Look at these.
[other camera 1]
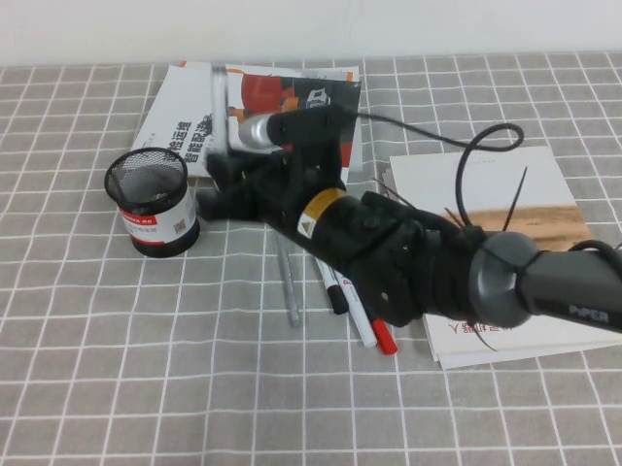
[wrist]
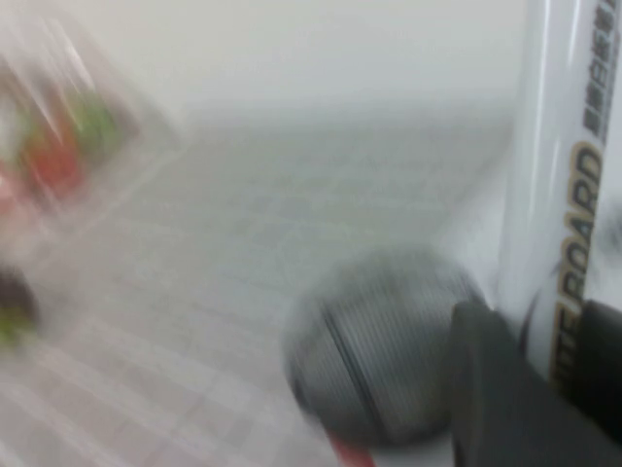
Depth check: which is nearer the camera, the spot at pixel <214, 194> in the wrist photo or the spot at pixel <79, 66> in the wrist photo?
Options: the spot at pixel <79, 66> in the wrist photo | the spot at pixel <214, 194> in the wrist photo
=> the spot at pixel <214, 194> in the wrist photo
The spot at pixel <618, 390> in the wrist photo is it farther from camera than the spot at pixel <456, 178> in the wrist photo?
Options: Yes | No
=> No
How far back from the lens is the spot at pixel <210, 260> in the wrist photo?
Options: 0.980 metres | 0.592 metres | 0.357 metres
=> 0.592 metres
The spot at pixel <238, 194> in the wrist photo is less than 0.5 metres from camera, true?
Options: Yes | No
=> No
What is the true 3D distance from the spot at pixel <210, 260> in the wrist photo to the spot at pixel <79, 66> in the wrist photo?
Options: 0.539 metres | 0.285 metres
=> 0.539 metres
